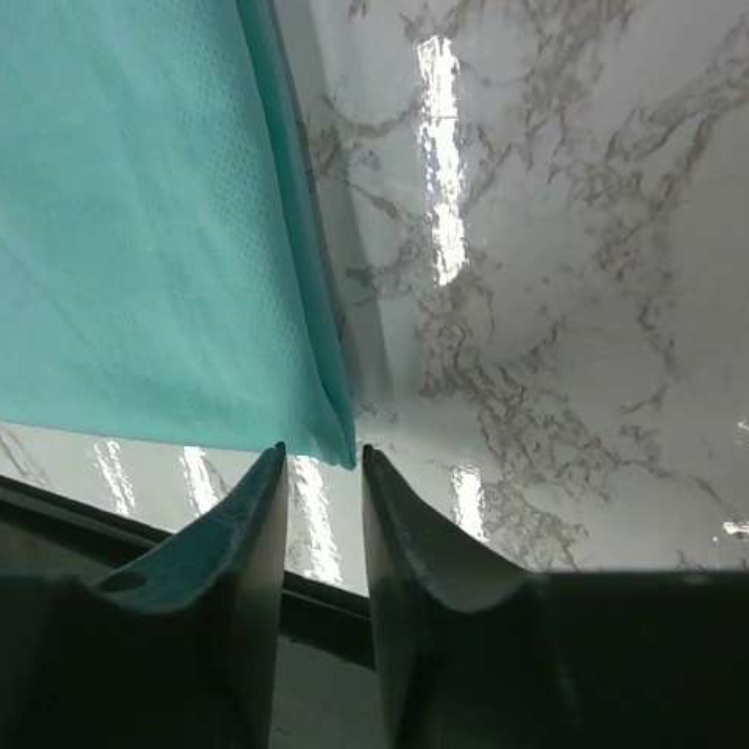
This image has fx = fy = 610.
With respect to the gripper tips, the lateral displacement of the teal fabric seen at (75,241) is 7.3 cm to the left.
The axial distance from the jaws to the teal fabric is 6.6 cm.
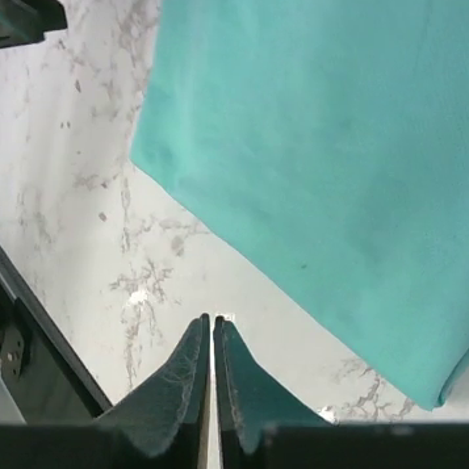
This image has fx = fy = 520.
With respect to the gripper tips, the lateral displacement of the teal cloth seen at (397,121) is 7.1 cm to the right.
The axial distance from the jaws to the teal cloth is 8.5 cm.
